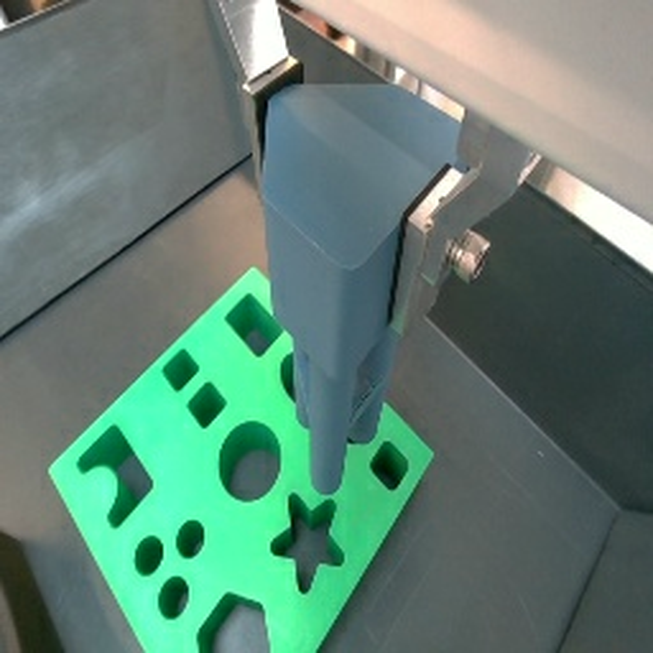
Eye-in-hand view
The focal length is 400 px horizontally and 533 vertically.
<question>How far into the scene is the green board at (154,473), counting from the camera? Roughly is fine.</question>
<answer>327 mm</answer>
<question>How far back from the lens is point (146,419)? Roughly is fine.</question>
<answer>347 mm</answer>
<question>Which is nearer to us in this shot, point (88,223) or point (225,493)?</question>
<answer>point (225,493)</answer>
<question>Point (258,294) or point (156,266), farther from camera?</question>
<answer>point (156,266)</answer>
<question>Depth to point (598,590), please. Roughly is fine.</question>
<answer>329 mm</answer>
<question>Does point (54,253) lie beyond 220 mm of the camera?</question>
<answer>yes</answer>
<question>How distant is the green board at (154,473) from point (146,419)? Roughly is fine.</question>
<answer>39 mm</answer>
